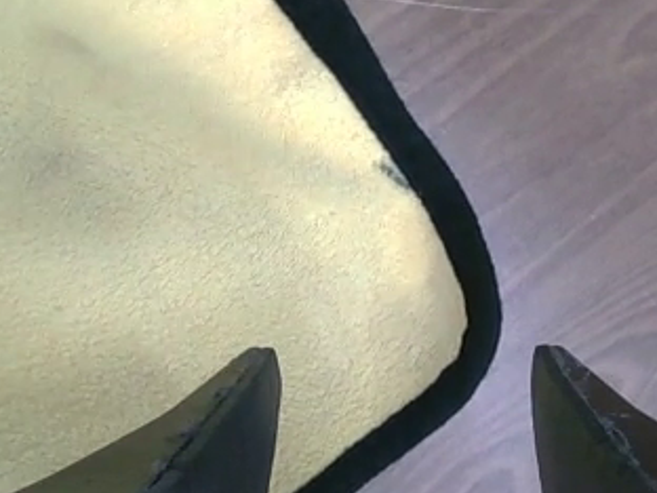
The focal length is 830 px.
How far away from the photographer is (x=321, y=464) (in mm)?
195

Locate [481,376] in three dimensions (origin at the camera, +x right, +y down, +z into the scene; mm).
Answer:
(39, 32, 203)

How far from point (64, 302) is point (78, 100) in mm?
45

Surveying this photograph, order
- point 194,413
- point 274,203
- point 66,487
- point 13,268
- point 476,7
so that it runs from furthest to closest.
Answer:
point 476,7
point 274,203
point 13,268
point 194,413
point 66,487

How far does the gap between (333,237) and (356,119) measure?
30 millimetres

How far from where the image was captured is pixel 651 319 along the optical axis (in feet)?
0.774

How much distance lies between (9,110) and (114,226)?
3.2 cm

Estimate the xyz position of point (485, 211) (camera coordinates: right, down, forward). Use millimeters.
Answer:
(43, -10, 221)

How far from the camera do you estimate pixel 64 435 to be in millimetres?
183

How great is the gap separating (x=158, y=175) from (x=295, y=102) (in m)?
0.038

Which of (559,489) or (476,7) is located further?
(476,7)

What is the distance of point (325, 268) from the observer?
205 millimetres

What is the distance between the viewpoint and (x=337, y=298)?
0.205 m

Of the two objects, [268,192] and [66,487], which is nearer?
[66,487]

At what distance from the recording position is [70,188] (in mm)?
186

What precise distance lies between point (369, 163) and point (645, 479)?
0.136 m

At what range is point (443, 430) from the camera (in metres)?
0.216

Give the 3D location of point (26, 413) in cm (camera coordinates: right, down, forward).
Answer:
(-6.4, 3.6, 18.1)

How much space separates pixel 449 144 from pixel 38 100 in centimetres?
10.1

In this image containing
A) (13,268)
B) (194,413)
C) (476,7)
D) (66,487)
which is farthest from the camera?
(476,7)

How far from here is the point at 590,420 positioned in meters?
0.102

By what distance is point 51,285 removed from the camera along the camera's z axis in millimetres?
184
